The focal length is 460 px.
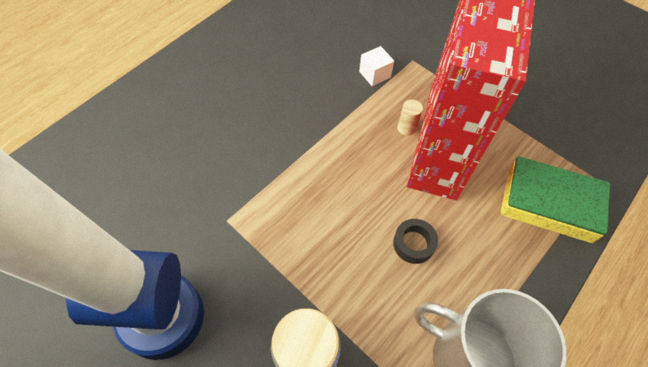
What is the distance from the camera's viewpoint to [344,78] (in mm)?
681

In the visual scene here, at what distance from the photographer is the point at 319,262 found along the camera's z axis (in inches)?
21.19

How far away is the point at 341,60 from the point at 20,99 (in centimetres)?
162.5

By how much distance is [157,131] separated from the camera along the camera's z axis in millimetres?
629

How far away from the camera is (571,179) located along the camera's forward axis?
56.3cm

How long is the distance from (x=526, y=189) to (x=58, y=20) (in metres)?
2.139

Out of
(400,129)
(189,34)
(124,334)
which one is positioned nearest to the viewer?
(124,334)

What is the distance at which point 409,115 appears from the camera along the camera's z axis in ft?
1.946

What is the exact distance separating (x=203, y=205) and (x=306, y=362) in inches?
10.17

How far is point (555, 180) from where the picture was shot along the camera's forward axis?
0.562 metres

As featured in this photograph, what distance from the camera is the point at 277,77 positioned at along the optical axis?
68.0 cm

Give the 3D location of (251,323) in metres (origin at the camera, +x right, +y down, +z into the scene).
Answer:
(-0.080, 0.153, 0.503)

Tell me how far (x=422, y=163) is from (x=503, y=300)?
0.583 ft

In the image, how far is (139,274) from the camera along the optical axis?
368 mm

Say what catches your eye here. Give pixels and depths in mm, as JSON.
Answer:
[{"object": "jar", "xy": [306, 340], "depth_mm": 403}, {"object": "sponge", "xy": [556, 199], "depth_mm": 548}, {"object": "mug", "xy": [495, 332], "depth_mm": 497}, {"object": "box", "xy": [471, 92], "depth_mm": 418}]

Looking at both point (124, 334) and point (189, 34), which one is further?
point (189, 34)

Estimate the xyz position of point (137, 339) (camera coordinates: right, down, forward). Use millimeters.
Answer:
(-188, 156, 459)

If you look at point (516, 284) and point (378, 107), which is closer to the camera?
point (516, 284)
